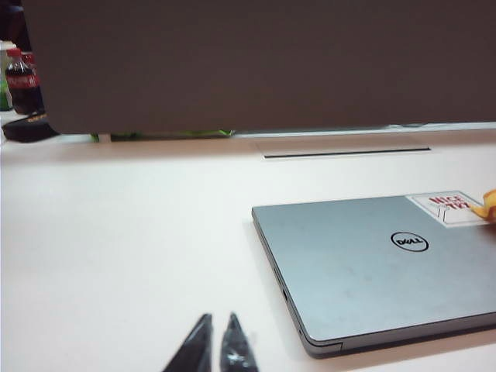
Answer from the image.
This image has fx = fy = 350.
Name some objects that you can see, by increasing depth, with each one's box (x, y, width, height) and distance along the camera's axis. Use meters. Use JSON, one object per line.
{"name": "silver dell laptop", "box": [253, 191, 243, 165], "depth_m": 0.348}
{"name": "dark monitor", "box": [23, 0, 473, 133], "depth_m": 0.682}
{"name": "cola bottle", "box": [5, 48, 39, 67], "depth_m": 0.861}

